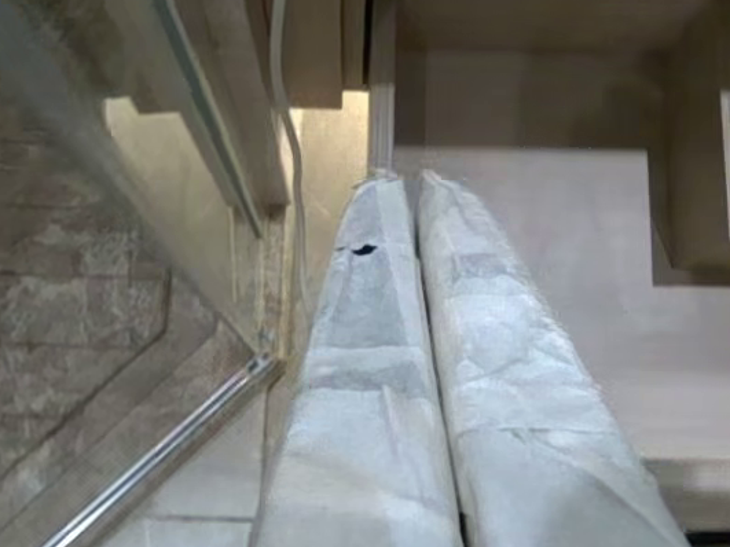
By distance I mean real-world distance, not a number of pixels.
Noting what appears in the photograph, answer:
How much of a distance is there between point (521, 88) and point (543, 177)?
68 mm

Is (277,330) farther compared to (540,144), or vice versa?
(277,330)

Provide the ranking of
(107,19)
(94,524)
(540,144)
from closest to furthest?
(107,19) → (540,144) → (94,524)

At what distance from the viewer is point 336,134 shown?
0.864 metres

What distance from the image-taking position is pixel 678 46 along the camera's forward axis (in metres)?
0.627

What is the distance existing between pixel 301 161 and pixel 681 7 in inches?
15.67

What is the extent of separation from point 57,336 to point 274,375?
0.661 ft

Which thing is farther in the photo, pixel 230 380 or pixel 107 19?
pixel 230 380

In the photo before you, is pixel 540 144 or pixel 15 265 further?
pixel 15 265

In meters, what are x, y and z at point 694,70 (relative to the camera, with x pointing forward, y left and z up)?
(0.601, -0.216, 0.136)

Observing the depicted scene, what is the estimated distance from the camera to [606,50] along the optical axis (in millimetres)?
652

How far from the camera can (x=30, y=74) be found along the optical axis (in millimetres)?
243

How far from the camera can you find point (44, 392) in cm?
79.5

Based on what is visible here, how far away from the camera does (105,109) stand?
0.310 m

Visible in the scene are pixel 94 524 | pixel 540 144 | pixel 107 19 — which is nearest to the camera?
pixel 107 19

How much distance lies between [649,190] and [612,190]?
2.6 centimetres

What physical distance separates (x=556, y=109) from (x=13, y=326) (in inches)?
20.22

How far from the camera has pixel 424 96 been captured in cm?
67.0

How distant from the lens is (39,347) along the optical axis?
804mm

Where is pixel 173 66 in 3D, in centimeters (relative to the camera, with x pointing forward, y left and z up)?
(42.8, 9.5, 10.1)

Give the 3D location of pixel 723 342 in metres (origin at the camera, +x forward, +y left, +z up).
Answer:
(0.650, -0.251, -0.048)

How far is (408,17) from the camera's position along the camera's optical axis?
60.7cm

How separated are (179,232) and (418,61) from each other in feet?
1.014
